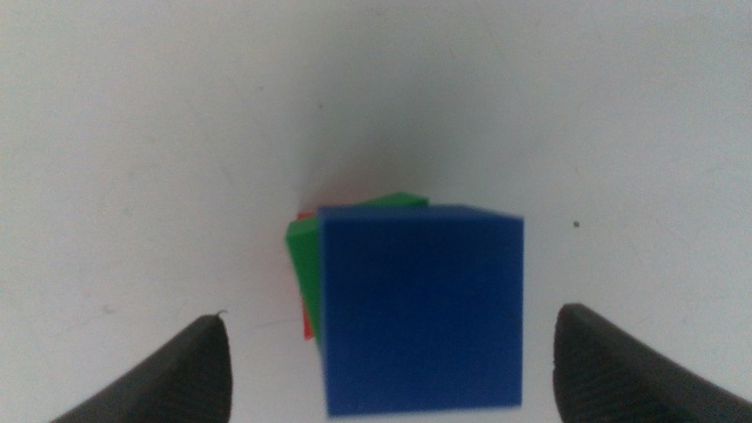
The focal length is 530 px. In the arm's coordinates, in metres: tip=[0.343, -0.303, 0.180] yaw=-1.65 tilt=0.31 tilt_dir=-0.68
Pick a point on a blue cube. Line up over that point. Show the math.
Blue cube: at (421, 263)
Spot straight below the gripper: (381, 329)
Offset right in the image ≈ 0.011 m
Offset up in the image ≈ 0.016 m
Image right, in the arm's axes = (cos(yaw), sin(yaw)) = (cos(-1.65), sin(-1.65)) = (-0.079, -0.997)
Image up, in the arm's axes = (-sin(yaw), cos(yaw)) = (0.997, -0.079)
Move = offset right · image right + offset up · image up = 0.011 · (-0.079, -0.997) + 0.016 · (0.997, -0.079) = (0.015, -0.012) m
Target = tip + move = (0.343, -0.303) + (0.015, -0.012) = (0.358, -0.315) m
Length of the move = √(0.015² + (-0.012)²) = 0.019 m
Lined up already (within 0.02 m)? 0.019 < 0.02, so yes
